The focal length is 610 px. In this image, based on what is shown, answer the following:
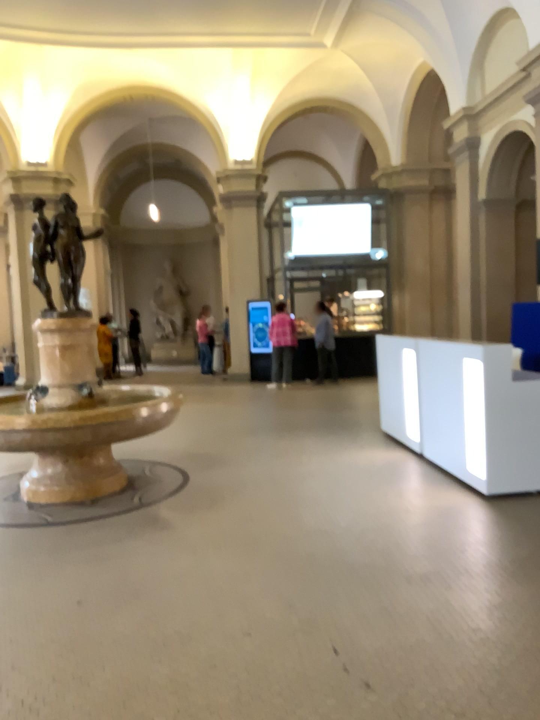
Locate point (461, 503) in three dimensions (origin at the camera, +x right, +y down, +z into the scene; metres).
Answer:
(1.40, 1.07, 4.48)

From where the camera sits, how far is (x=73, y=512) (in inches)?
179

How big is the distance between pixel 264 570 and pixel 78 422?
206 centimetres

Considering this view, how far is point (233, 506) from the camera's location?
4625 mm

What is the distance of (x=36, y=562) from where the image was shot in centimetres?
369

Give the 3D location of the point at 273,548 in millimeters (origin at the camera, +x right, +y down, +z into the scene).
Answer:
(10, 1185, 3775)

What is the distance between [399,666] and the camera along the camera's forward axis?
246cm

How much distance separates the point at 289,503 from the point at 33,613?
2.08 metres

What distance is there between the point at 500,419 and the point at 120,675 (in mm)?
3155

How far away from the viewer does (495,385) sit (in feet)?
14.6

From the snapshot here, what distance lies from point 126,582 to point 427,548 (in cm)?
178

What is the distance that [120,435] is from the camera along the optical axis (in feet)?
15.3

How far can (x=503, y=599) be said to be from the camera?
118 inches

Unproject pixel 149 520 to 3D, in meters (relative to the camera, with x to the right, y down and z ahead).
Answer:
(-0.88, 1.17, 4.37)

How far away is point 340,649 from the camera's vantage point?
2600 mm

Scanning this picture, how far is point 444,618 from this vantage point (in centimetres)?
283
